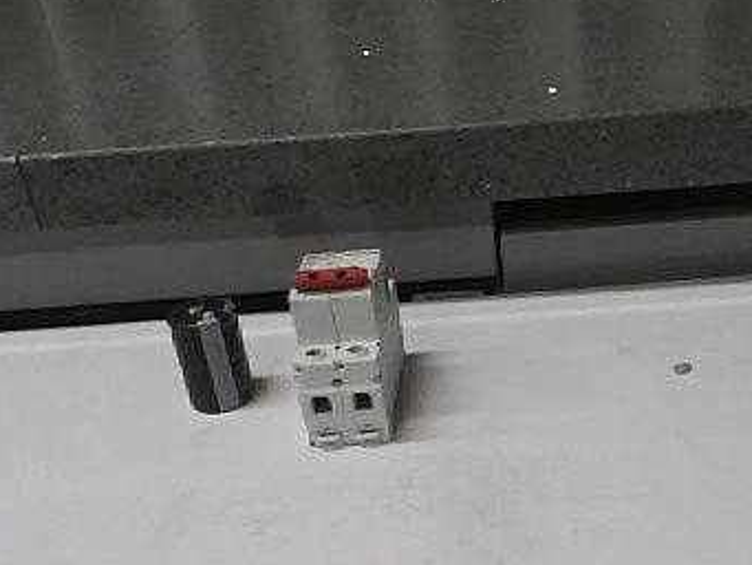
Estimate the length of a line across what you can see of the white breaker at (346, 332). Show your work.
Physical size ≈ 8.1 cm
Opposite edges: (340, 253), (355, 444)
Apparent size = √((355 - 340)² + (444 - 253)²) = 192 px
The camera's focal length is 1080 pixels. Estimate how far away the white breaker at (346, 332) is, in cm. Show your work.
Depth = focal length · physical size / apparent size = 1080 · 8.1 / 192 = 45.6 cm
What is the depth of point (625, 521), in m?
0.401
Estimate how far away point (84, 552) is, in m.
0.415
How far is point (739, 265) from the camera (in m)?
0.566
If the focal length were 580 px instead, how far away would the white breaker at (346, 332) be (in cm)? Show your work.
Depth = focal length · physical size / apparent size = 580 · 8.1 / 192 = 24.5 cm
